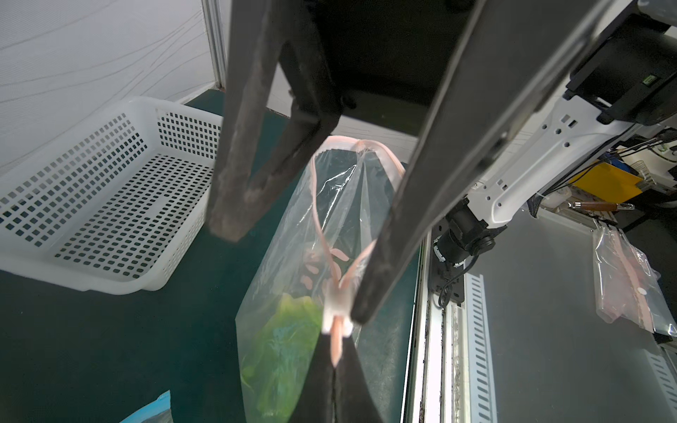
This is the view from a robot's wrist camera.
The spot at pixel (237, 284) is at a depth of 40.6cm.
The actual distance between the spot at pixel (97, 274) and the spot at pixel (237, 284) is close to 20.6cm.
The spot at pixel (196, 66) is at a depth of 69.4cm.
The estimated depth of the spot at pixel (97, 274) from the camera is 36.7cm.
